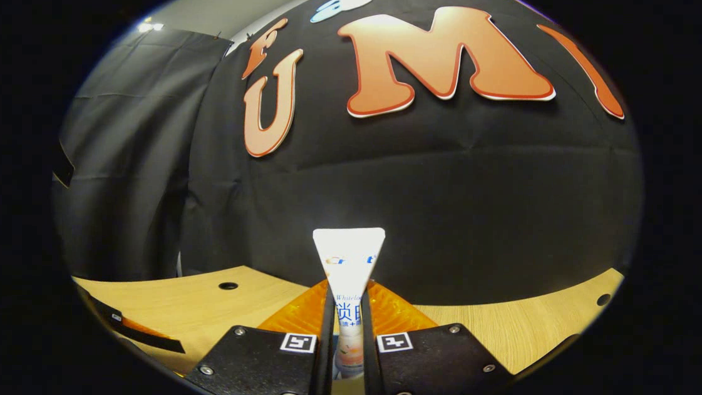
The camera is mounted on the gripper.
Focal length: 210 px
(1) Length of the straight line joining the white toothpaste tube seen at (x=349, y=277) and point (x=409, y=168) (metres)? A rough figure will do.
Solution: 0.20 metres
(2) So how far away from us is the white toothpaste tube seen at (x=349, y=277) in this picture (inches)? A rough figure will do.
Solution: 5 inches
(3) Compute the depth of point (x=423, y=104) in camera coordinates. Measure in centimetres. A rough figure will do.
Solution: 25 centimetres
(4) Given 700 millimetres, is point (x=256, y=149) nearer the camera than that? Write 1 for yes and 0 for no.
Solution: 1
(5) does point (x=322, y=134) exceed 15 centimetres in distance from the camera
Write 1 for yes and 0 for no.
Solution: 1
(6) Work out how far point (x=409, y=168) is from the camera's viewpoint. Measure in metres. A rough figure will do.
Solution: 0.27 metres
